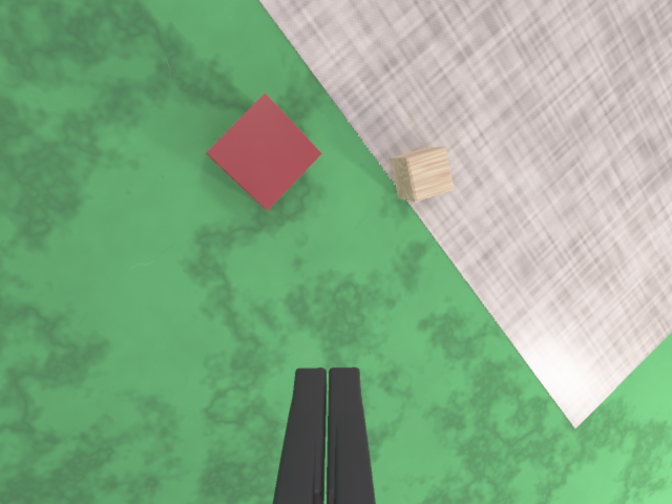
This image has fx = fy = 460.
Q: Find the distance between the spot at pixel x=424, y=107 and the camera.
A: Looks like 0.340 m.
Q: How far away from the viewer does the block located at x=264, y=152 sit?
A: It's 0.269 m away.
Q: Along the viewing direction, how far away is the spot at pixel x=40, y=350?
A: 0.299 m from the camera.
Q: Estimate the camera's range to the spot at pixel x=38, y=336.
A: It's roughly 0.297 m from the lens.
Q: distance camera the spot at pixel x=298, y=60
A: About 0.310 m from the camera.
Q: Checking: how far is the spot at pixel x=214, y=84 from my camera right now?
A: I'd say 0.299 m.
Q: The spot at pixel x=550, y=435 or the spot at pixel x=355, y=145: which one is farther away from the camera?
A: The spot at pixel x=550, y=435 lies farther out.
